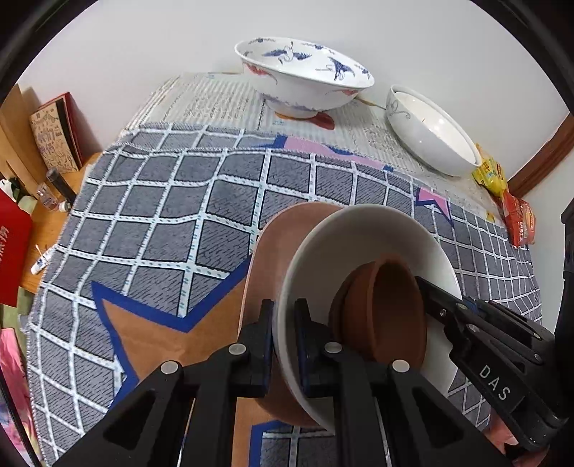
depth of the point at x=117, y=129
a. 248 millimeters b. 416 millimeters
a.
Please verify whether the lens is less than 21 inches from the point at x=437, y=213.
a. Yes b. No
a.
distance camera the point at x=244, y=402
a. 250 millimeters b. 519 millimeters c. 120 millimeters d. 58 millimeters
c.
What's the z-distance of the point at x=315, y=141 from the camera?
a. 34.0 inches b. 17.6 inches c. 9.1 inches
c.
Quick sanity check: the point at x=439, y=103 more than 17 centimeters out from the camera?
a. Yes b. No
a.
